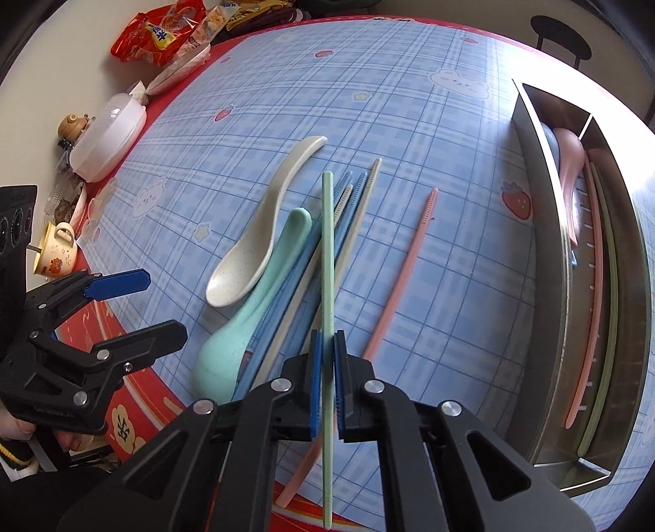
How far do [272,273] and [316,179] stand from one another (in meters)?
0.08

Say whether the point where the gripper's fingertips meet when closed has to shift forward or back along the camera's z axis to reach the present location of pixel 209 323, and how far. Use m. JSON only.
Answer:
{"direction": "forward", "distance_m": 0.034}

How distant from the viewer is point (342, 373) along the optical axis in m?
0.09

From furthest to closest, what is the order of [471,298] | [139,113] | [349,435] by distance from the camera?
[139,113] → [471,298] → [349,435]

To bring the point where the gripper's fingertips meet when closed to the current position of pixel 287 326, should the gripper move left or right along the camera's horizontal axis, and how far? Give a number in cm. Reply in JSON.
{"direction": "left", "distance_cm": 2.3}

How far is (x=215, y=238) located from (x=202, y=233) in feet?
0.06

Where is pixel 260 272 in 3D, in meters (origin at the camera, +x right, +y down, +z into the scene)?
(-0.039, 0.000, 0.148)

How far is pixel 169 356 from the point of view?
165mm

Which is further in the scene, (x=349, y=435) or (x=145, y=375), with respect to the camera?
(x=145, y=375)

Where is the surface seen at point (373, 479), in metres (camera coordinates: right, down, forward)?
(0.027, 0.117, 0.105)

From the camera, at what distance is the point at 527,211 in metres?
0.13

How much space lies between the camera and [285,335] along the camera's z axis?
0.463ft

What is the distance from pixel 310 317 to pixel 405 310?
2.09 inches

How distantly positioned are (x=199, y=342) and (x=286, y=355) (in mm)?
72

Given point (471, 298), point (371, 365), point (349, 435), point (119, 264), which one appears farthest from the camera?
point (119, 264)

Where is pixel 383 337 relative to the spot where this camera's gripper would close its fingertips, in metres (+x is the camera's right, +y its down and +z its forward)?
(0.030, -0.002, 0.001)

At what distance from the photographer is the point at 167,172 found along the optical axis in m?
0.24

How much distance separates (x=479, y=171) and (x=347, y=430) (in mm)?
175

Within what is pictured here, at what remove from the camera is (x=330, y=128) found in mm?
190

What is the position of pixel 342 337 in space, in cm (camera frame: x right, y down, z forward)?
(0.8, 3.0, 11.3)

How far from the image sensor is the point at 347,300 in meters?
0.14

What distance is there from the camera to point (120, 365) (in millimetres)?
80

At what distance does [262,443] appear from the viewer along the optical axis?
2.12 inches

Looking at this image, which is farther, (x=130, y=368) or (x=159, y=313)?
(x=159, y=313)

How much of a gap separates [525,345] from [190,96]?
1.804 feet

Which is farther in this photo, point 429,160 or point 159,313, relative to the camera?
point 159,313

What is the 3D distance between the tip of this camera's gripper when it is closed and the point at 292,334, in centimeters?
2.3
